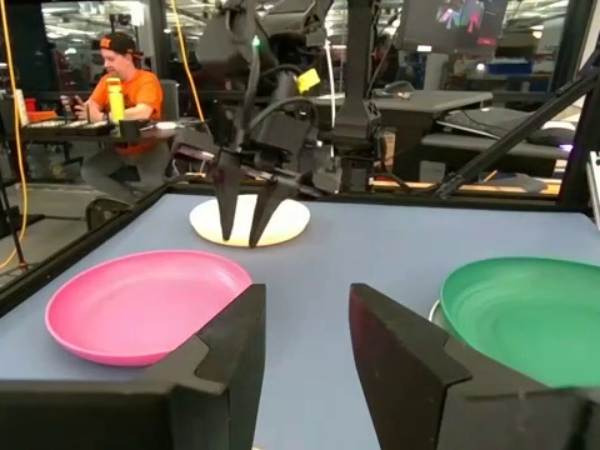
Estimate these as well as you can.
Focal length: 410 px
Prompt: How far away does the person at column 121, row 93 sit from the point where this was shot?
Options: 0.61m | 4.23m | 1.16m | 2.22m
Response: 2.22m

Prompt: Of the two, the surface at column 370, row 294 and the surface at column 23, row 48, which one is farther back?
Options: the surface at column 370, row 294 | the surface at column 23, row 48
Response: the surface at column 23, row 48

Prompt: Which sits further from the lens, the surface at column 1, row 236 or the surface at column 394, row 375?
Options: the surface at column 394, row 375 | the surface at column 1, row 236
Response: the surface at column 1, row 236

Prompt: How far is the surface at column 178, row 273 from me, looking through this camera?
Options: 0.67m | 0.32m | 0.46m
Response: 0.46m

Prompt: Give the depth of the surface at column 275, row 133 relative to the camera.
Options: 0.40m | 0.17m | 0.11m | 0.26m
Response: 0.40m

